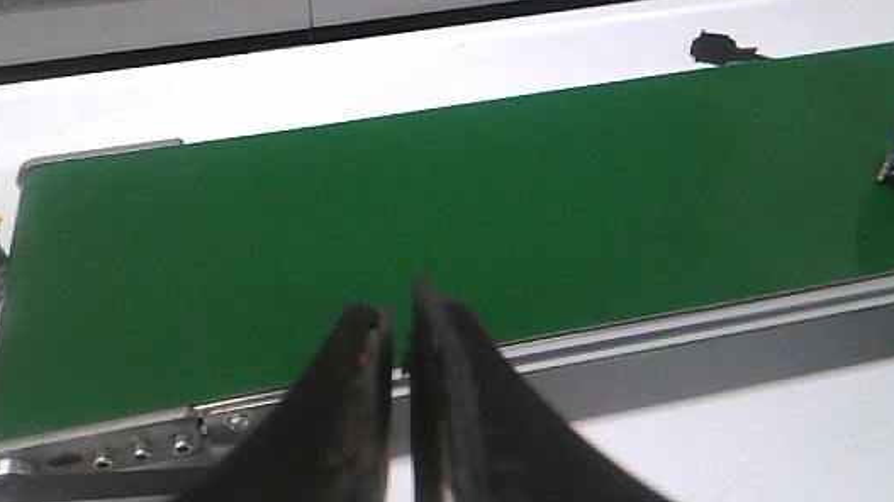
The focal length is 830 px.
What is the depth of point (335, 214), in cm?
38.5
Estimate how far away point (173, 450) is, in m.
0.31
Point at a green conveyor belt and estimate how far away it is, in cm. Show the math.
Location: (180, 275)
Edge pixels: (5, 306), (887, 140)
Size in pixels = sqrt((887 - 5)^2 + (306 - 140)^2) = 897 px
True size ≈ 41.7 cm
Distance from the camera = focal length * true size / size in pixels = 830 * 41.7 / 897 = 38.6 cm
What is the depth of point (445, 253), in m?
0.37
